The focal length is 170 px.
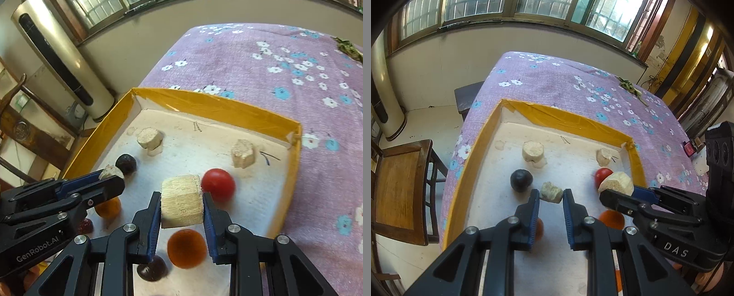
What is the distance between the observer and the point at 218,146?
0.598 feet

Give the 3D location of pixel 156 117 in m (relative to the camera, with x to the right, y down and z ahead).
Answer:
(-0.037, -0.045, 0.236)

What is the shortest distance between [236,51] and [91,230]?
38.6cm

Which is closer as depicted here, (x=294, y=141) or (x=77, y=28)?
(x=294, y=141)

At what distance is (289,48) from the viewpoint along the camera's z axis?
0.828ft

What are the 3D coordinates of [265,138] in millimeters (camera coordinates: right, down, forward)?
(94, -11, 167)

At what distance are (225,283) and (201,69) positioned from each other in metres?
0.320

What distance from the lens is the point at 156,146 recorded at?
0.204 m

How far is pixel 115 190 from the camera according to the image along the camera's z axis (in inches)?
5.18

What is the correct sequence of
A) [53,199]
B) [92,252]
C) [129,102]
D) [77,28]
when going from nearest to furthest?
[92,252]
[53,199]
[129,102]
[77,28]

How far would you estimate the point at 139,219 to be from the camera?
0.084m

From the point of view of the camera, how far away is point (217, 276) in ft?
0.364

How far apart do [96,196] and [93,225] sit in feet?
0.314

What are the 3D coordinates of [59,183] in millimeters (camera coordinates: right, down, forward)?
(-118, 33, 125)

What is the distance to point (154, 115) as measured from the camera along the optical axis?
0.240 metres

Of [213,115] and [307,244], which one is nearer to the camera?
[307,244]

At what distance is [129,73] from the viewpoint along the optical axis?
1534mm

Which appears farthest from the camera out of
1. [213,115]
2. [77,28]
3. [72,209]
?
[77,28]

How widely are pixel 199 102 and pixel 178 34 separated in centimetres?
116.3

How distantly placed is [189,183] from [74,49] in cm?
178.5

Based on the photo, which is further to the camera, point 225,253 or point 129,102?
point 129,102

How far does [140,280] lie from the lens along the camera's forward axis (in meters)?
0.124

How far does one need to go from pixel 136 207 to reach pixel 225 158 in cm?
11.0
